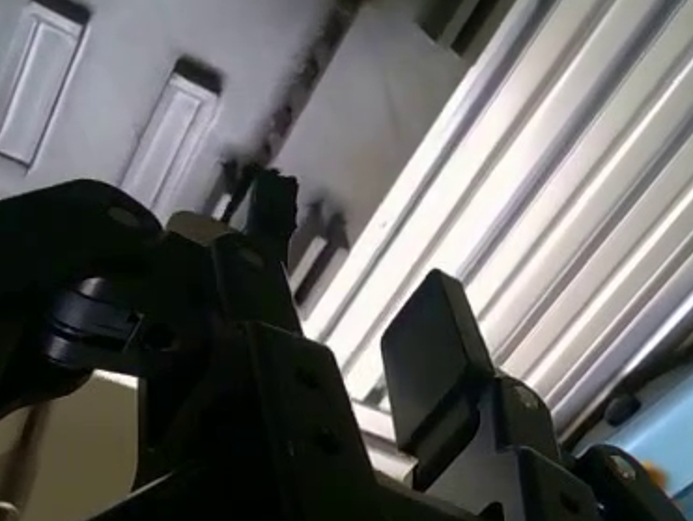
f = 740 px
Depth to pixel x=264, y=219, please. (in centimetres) About 13.1 cm
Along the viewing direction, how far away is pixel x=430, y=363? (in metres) About 0.132 m
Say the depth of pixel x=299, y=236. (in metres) About 0.274 m
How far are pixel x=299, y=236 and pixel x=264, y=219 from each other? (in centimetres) About 14.4 cm
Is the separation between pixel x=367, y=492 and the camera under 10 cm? Yes
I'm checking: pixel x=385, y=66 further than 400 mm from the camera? No
